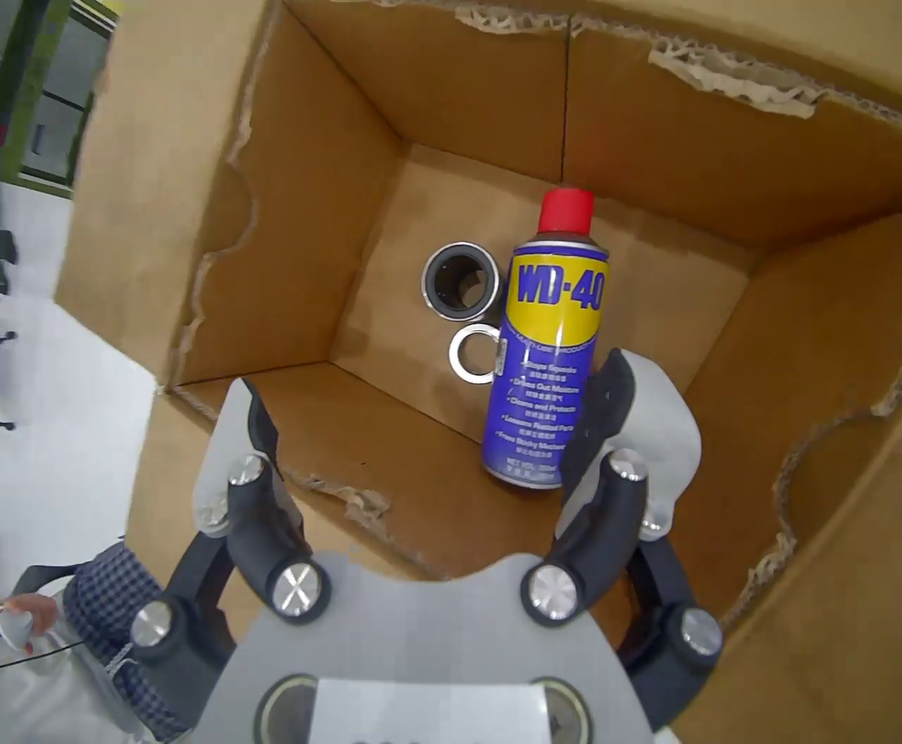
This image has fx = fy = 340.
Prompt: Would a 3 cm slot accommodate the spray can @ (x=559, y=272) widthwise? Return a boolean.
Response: false

